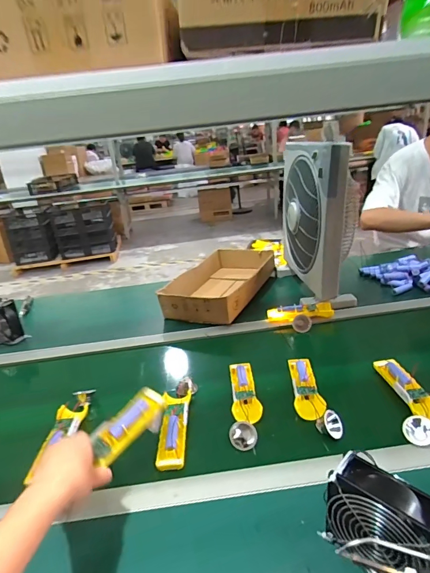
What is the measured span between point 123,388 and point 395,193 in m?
1.115

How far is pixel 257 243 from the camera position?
2122 millimetres

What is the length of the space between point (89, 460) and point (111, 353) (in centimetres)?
43.6

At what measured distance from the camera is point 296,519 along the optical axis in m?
0.479

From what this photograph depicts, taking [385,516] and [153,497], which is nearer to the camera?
[385,516]

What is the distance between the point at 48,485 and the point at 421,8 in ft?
2.042

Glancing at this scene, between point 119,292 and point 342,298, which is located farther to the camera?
point 119,292

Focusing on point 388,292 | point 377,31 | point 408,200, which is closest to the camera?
point 377,31

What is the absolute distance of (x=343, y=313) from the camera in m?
0.955

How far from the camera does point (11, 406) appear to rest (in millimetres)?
815

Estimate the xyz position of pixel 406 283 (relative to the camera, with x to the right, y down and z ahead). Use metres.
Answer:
(0.533, -0.009, 1.036)

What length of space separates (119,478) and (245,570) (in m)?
0.233

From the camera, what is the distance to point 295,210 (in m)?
1.008

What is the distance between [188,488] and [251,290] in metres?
0.611

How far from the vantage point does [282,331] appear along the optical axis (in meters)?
0.939

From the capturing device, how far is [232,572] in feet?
1.428

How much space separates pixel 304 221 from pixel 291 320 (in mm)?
264

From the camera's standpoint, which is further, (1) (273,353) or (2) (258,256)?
(2) (258,256)

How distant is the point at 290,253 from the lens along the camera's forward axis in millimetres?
1133

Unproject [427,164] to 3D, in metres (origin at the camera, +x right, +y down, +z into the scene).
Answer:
(0.775, -0.446, 1.353)

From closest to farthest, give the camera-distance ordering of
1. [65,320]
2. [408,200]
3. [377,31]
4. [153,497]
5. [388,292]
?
[377,31], [153,497], [388,292], [65,320], [408,200]

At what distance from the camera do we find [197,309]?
968 millimetres

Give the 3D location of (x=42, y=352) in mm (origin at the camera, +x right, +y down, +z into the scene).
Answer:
(-417, 159, 898)
